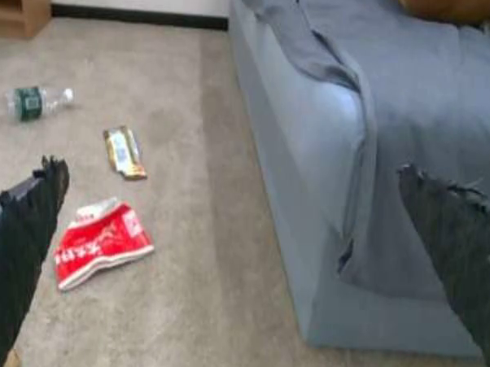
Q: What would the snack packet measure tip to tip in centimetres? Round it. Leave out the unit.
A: 15
